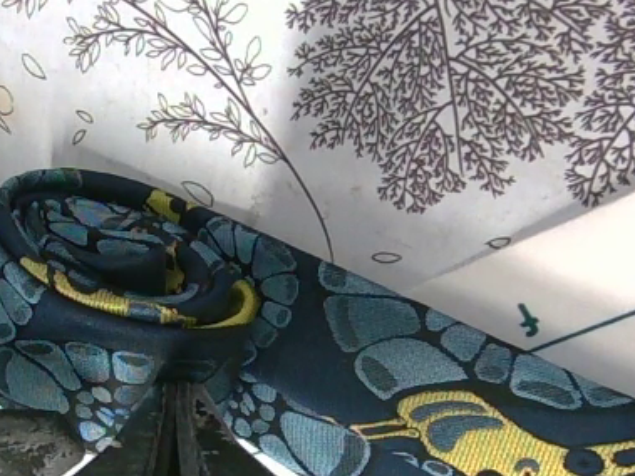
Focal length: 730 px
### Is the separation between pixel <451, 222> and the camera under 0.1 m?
no

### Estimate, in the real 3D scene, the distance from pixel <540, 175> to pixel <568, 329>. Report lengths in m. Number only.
0.029

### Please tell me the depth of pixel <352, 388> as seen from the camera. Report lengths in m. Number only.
0.147

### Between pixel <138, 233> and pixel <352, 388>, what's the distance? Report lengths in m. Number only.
0.055

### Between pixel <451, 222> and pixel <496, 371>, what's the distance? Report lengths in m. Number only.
0.029

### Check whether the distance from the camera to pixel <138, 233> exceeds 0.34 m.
no

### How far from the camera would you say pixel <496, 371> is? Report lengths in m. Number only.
0.135

